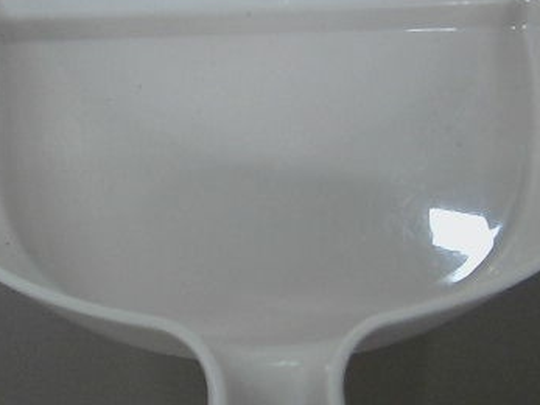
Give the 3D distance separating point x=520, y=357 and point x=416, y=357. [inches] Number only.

1.7

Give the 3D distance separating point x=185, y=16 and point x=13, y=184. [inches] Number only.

3.3

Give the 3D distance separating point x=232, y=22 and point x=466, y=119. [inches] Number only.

3.5

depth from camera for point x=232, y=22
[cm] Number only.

25.7

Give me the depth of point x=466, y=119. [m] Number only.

0.248

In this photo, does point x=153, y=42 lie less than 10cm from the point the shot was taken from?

No.

